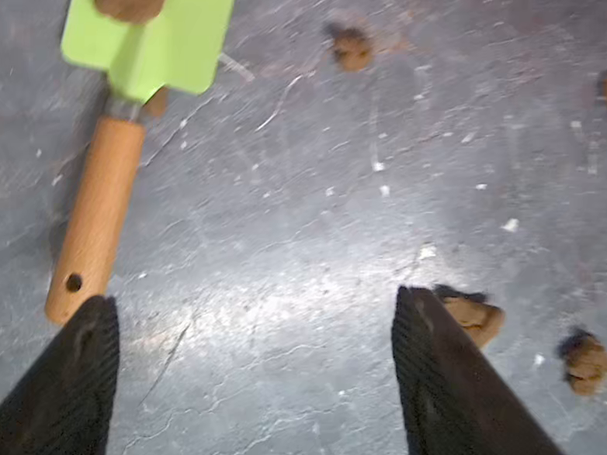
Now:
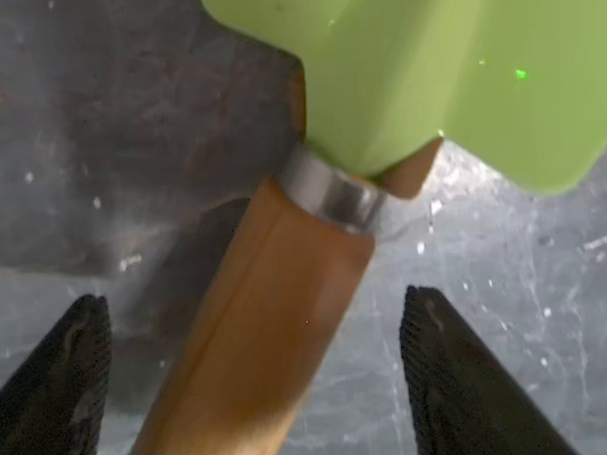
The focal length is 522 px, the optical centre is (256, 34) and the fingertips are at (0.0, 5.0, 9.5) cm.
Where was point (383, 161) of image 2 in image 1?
[143, 97]
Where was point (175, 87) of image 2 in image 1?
[63, 92]
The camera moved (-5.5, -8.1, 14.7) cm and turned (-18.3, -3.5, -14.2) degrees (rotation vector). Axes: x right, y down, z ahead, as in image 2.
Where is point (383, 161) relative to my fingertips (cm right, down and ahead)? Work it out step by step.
Same point in image 1: (143, 97)
Lens distortion: small
Without the rotation = (143, 97) rotated by (18.3, 3.5, 14.2) degrees = (183, -96)
Disparity in y = -96 - 161 = -257 px
Pixels from centre = -96 - 34 = -130 px
Depth = (focal length * move down - pixels from centre * move ahead) / disparity = (522 * (-8.1) - (-130) * 14.7) / (-257) = (-4228.2 - (-1911)) / (-257) = -2317.2 / (-257) = 9.0 cm
Right of the camera = (x - centre x) * depth / focal length = (383 - 256) * 9.0 / 522 = 2.2 cm
Down from the camera = (y - centre y) * depth / focal length = (161 - 34) * 9.0 / 522 = 2.2 cm
Offset = (right, down, depth) - fingertips = (2.2, 2.2, 9.0) - (0.0, 5.0, 9.5) = (2.2, -2.8, -0.5) cm
Is that point where the fingertips would close? no
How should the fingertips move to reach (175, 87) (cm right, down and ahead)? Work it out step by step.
Same point in image 1: (63, 92)
Lens distortion: small
Without the rotation = (63, 92) rotated by (18.3, 3.5, 14.2) degrees = (106, -121)
Disparity in y = -121 - 87 = -208 px
Pixels from centre = -121 - 34 = -155 px
Depth = (focal length * move down - pixels from centre * move ahead) / disparity = (522 * (-8.1) - (-155) * 14.7) / (-208) = (-4228.2 - (-2278.5)) / (-208) = -1949.7 / (-208) = 9.4 cm
Right of the camera = (x - centre x) * depth / focal length = (175 - 256) * 9.4 / 522 = -1.5 cm
Down from the camera = (y - centre y) * depth / focal length = (87 - 34) * 9.4 / 522 = 1.0 cm
Offset = (right, down, depth) - fingertips = (-1.5, 1.0, 9.4) - (0.0, 5.0, 9.5) = (-1.5, -4.0, -0.1) cm
Is that point where the fingertips would close? no
